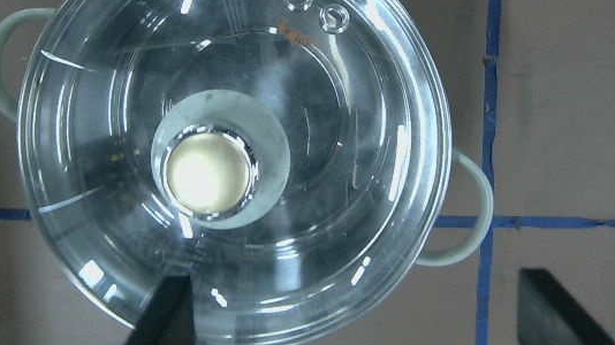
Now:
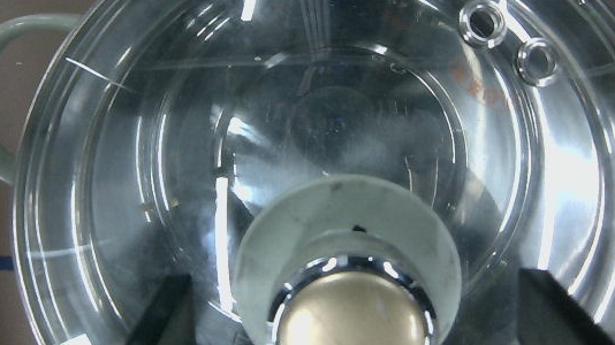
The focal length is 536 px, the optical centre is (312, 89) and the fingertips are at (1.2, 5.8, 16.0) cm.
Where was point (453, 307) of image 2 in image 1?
[286, 171]
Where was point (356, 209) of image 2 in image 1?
[221, 107]
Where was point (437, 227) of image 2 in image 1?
[272, 120]
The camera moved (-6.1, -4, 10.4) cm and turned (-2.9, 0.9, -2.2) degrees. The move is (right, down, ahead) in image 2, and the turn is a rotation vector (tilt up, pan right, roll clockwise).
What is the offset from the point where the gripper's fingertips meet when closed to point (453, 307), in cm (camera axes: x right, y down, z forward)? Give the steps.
Match in image 1: (286, 171)
Lens distortion: small
Without the rotation = (286, 171) rotated by (2.9, -0.9, 2.2) degrees = (275, 142)
Parallax in x = 275 − 453 = -178 px
Pixels from centre = 275 − 312 = -37 px
Depth = (focal length × move right − pixels from centre × move ahead) ÷ parallax = (536 × (-6.1) − (-37) × 10.4) ÷ (-178) = (-3269.6 − (-384.8)) ÷ (-178) = -2884.8 ÷ (-178) = 16.2 cm
Right of the camera = (x − centre x) × depth ÷ focal length = (453 − 312) × 16.2 ÷ 536 = 4.3 cm
Down from the camera = (y − centre y) × depth ÷ focal length = (307 − 89) × 16.2 ÷ 536 = 6.6 cm
From the fingertips = (right, down, depth) − fingertips = (4.3, 6.6, 16.2) − (1.2, 5.8, 16.0) = (3.1, 0.8, 0.2) cm
If I closed now, would that point be between the fingertips? maybe
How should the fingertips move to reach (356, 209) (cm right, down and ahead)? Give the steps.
Match in image 1: (221, 107)
Lens distortion: small
Without the rotation = (221, 107) rotated by (2.9, -0.9, 2.2) degrees = (212, 76)
Parallax in x = 212 − 356 = -144 px
Pixels from centre = 212 − 312 = -100 px
Depth = (focal length × move right − pixels from centre × move ahead) ÷ parallax = (536 × (-6.1) − (-100) × 10.4) ÷ (-144) = (-3269.6 − (-1040)) ÷ (-144) = -2229.6 ÷ (-144) = 15.5 cm
Right of the camera = (x − centre x) × depth ÷ focal length = (356 − 312) × 15.5 ÷ 536 = 1.3 cm
Down from the camera = (y − centre y) × depth ÷ focal length = (209 − 89) × 15.5 ÷ 536 = 3.5 cm
From the fingertips = (right, down, depth) − fingertips = (1.3, 3.5, 15.5) − (1.2, 5.8, 16.0) = (0.1, -2.3, -0.5) cm
If I closed now, would that point be between the fingertips? no
